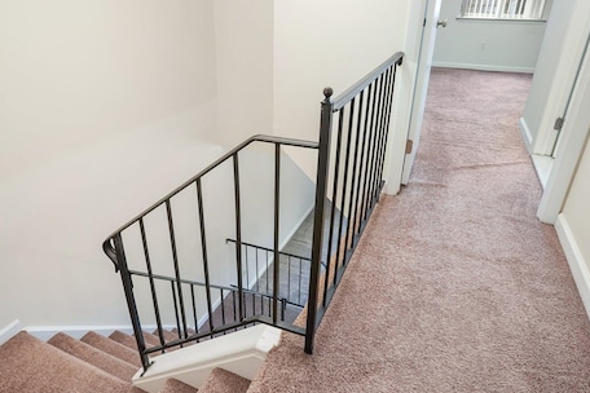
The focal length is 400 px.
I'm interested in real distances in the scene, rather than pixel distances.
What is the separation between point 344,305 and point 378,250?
483mm

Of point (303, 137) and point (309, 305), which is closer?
point (309, 305)

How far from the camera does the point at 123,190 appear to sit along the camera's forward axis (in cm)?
261

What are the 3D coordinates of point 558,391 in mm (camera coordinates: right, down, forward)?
(845, 631, 1365)

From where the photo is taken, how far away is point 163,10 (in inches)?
103

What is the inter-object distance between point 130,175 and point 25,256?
32.2 inches

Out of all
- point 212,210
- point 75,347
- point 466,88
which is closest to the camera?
point 75,347

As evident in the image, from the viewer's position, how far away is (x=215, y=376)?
1.47 meters

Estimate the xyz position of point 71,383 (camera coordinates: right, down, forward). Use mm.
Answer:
(-1157, 967, 1957)

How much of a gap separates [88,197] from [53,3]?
1.08 meters

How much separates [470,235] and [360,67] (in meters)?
1.23

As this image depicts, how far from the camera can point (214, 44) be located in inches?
127

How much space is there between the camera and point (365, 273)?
1886mm

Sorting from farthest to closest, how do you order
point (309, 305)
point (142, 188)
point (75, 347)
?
1. point (142, 188)
2. point (75, 347)
3. point (309, 305)

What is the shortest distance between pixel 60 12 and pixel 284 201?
3574mm

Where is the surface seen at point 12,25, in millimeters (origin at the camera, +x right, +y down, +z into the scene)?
(-1302, -789, 1720)

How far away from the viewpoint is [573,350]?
5.00 feet

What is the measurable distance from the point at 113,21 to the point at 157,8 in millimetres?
407

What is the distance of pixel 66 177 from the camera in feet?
7.16

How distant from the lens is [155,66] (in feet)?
8.77

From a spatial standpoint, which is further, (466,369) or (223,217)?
(223,217)

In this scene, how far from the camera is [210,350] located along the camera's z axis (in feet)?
5.04

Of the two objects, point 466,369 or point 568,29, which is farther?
point 568,29
